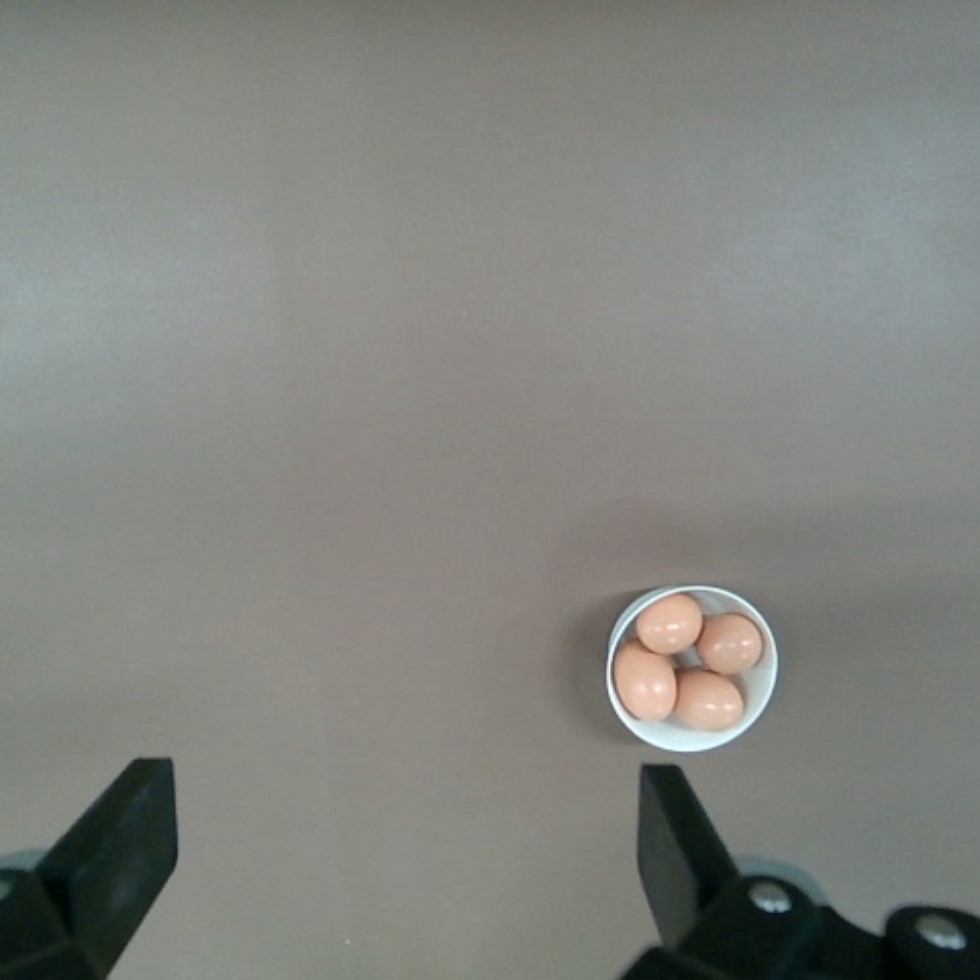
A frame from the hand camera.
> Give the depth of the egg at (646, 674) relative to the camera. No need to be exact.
53 centimetres
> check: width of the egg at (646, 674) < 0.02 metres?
no
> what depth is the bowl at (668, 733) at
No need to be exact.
55 centimetres
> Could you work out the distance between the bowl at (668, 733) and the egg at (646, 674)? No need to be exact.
5 centimetres
